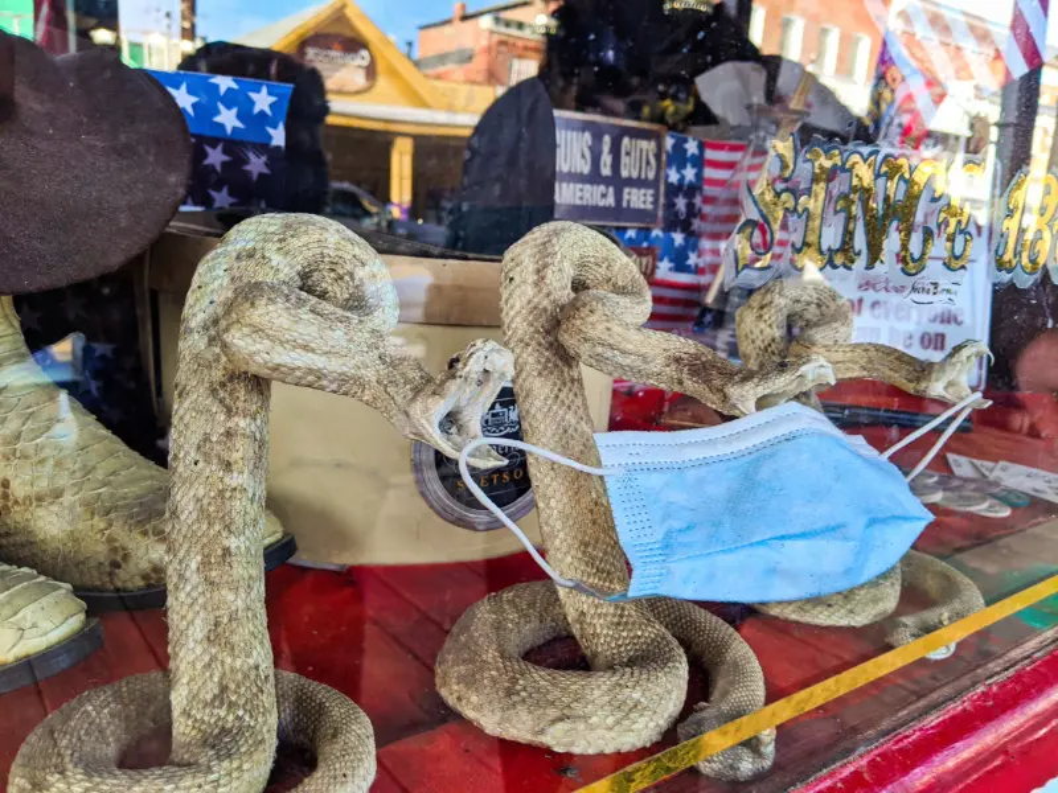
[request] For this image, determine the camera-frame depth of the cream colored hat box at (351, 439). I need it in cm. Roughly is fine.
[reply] ~78cm.
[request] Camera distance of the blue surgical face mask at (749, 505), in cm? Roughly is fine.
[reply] ~60cm.
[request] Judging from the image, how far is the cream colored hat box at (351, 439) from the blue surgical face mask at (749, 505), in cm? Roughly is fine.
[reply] ~29cm.
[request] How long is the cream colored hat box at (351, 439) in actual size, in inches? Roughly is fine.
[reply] ~13in.
